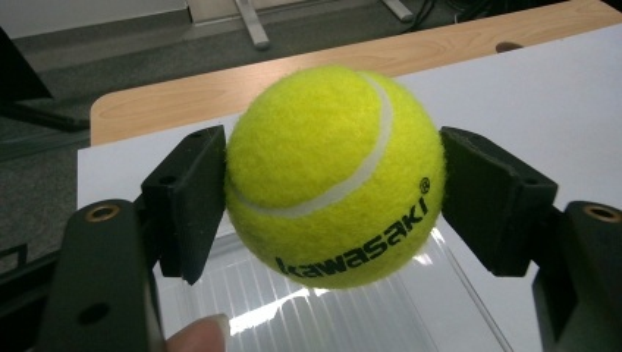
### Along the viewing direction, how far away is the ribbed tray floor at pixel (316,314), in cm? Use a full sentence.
The z-distance from the camera to the ribbed tray floor at pixel (316,314) is 21.6 centimeters.

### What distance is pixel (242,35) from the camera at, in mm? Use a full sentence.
The camera sees pixel (242,35) at a depth of 1591 millimeters.

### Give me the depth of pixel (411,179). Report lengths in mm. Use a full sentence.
Looking through the camera, pixel (411,179) is about 67 millimeters away.

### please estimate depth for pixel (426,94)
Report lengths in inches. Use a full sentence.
The depth of pixel (426,94) is 14.1 inches.

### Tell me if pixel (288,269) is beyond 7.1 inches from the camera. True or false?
False

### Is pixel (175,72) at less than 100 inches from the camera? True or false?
True

